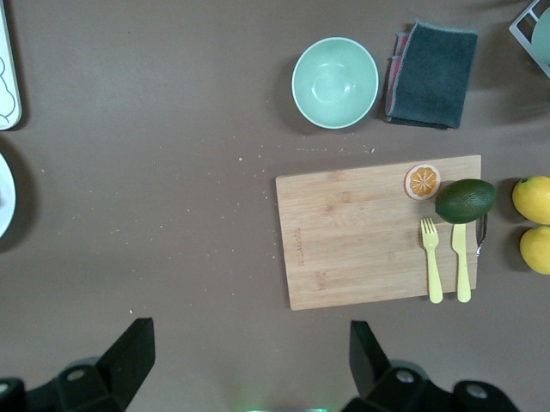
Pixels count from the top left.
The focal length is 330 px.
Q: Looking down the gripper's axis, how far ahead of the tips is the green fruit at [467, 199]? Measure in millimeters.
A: 320
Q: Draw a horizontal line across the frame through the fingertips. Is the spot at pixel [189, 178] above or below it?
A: above
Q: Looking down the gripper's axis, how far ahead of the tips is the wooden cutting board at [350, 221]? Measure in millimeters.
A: 381
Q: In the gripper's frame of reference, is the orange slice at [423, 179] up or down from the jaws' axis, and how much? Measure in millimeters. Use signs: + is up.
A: +61
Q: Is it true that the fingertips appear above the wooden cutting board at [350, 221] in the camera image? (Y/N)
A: N
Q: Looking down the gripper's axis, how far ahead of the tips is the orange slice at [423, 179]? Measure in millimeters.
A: 369
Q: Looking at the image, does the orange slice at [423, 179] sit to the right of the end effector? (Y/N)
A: Y
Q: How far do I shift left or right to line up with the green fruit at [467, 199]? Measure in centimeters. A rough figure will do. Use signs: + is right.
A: +29
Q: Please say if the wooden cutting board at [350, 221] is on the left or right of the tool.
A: right
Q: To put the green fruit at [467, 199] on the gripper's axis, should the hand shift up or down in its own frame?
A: up
